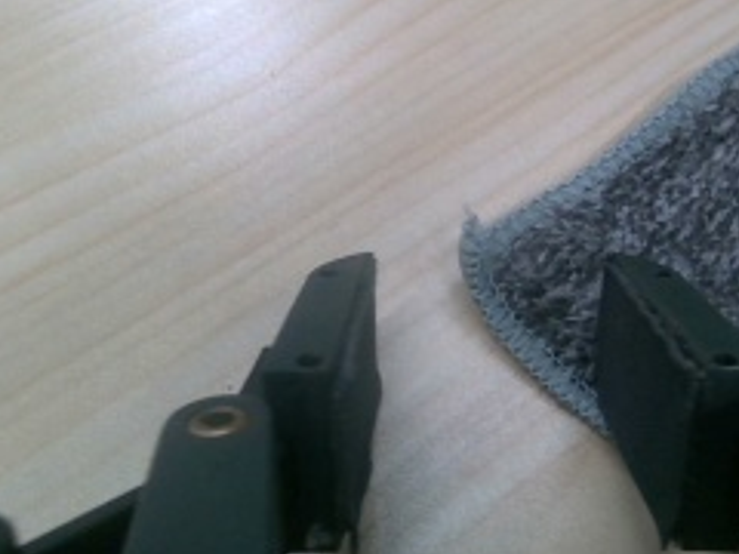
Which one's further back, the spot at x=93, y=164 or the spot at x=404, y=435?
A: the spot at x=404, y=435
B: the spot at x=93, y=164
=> B
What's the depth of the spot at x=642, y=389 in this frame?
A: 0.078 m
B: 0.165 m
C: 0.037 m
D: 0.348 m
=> A
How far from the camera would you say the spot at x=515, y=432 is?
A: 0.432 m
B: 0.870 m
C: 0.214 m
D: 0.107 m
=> D
